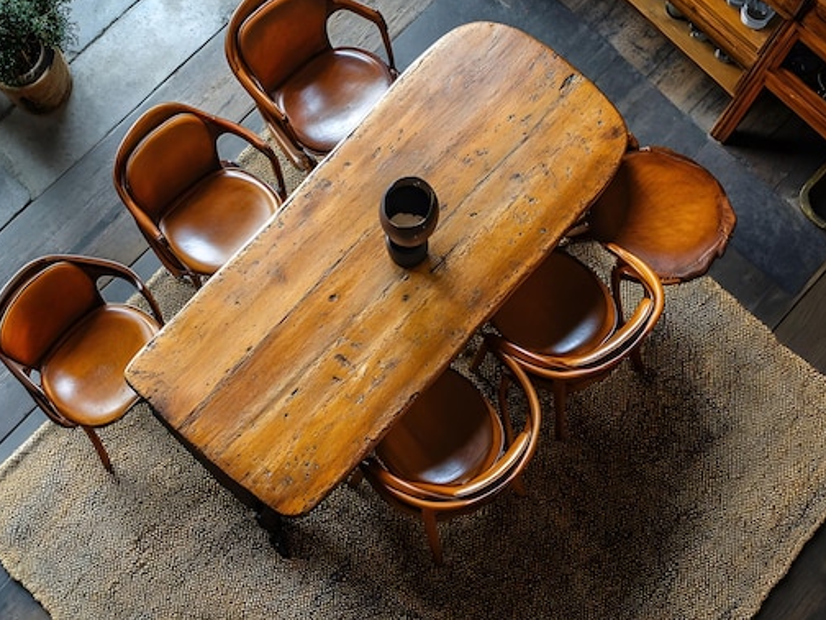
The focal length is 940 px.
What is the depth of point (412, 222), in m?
2.477
